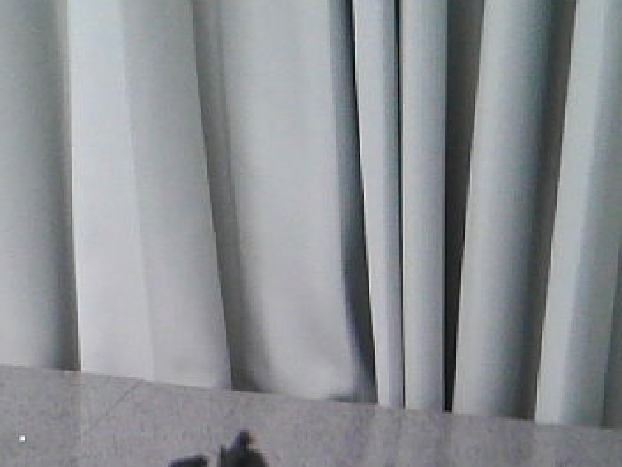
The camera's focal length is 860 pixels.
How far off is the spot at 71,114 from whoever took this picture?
The image puts the spot at 71,114 at a depth of 67.4 cm.
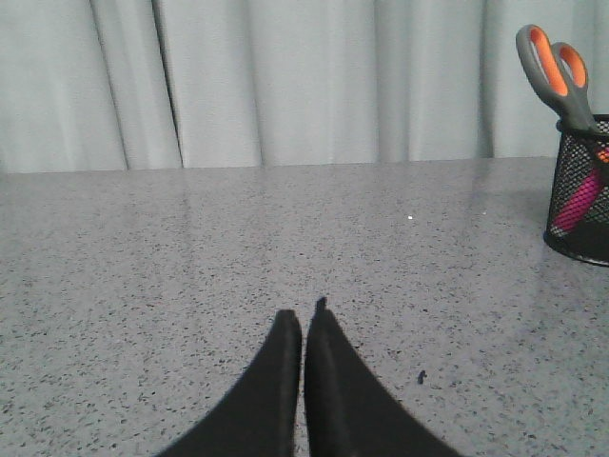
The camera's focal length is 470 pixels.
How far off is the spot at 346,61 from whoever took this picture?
The image puts the spot at 346,61 at a depth of 57.9 cm.
